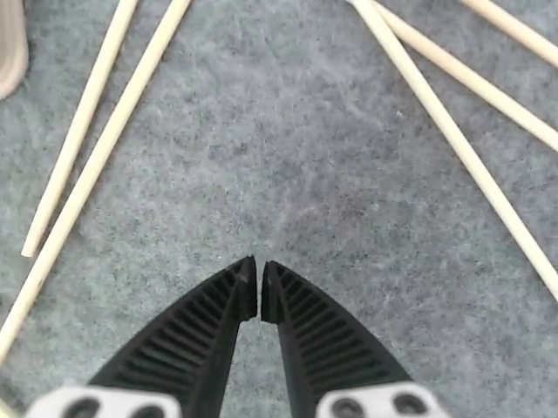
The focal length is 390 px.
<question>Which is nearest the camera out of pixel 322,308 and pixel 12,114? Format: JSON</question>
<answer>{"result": "pixel 322,308"}</answer>
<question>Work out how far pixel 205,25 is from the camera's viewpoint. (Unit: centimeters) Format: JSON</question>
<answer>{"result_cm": 15.4}</answer>
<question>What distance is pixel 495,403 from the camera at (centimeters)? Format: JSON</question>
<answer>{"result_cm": 15.6}</answer>
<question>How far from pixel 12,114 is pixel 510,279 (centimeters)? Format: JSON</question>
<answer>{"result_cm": 20.5}</answer>
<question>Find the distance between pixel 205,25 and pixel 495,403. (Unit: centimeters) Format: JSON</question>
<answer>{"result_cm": 18.7}</answer>
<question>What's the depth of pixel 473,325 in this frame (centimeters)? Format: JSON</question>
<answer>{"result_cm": 15.6}</answer>
